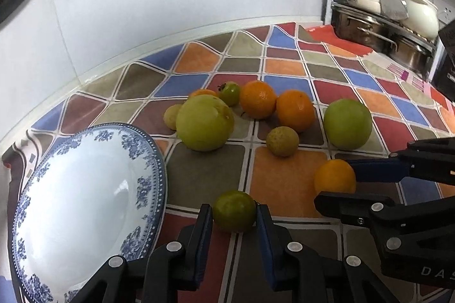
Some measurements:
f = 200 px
Do you know how wide the small tan round fruit located at x=283, y=140 is, in centimetres?
2.9 cm.
The small tan round fruit located at x=283, y=140 — depth, in centimetres?
16.1 cm.
